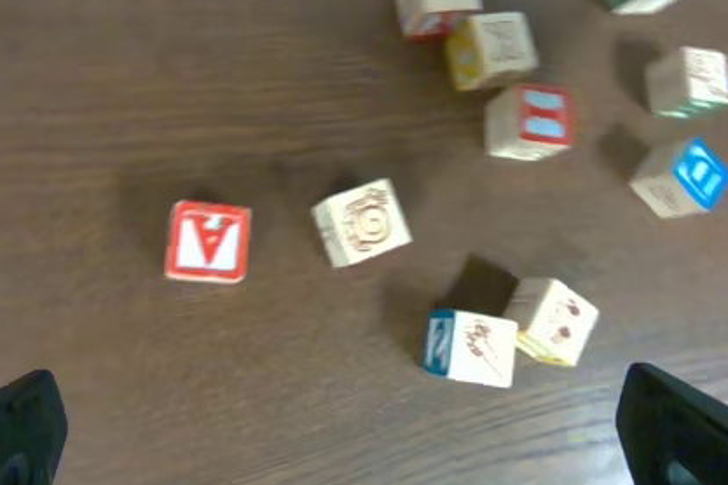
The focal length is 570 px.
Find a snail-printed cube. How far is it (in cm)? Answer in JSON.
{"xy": [362, 222], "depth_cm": 24.5}
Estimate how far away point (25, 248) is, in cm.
23.6
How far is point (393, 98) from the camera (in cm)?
29.5
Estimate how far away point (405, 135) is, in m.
0.293
